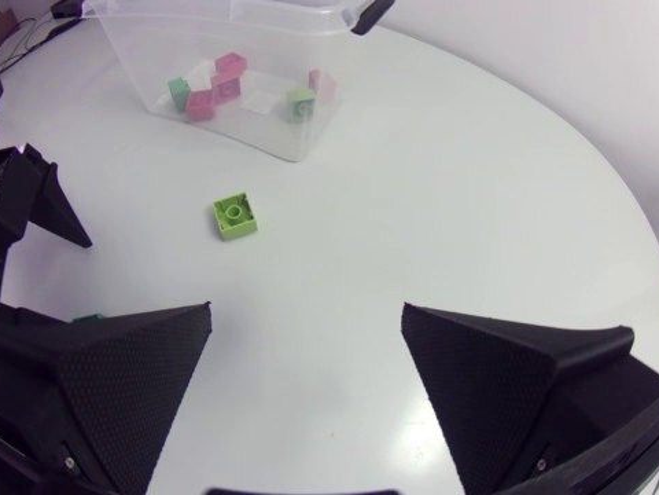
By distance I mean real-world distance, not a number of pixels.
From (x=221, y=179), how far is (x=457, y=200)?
0.249 m

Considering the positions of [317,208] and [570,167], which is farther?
[570,167]

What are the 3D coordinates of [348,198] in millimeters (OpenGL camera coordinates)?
(18, 47, -301)

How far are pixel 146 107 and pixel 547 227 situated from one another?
537 millimetres

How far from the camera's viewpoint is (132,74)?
26.4 cm

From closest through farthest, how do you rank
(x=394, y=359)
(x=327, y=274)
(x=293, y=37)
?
(x=293, y=37) → (x=394, y=359) → (x=327, y=274)

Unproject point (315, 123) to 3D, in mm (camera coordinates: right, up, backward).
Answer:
(-12, 113, -269)

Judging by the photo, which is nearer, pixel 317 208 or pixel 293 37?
pixel 293 37

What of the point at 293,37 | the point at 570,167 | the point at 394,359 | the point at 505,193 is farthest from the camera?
the point at 570,167

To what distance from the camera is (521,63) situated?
16.67 inches

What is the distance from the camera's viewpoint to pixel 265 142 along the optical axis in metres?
0.298

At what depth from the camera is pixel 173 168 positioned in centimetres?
29.5

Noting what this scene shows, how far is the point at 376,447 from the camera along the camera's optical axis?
0.210 m

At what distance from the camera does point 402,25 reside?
1.554 ft

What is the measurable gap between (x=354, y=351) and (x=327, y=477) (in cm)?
10.9

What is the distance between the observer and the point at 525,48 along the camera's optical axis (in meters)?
0.393

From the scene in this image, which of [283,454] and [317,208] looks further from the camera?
[317,208]

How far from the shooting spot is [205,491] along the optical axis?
177mm

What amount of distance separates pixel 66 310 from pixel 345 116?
374 millimetres

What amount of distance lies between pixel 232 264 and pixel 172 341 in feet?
0.622

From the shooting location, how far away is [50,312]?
21.2 cm

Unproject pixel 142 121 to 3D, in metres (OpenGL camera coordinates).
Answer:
(-0.236, 0.157, -0.320)

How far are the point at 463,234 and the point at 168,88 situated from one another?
1.132ft
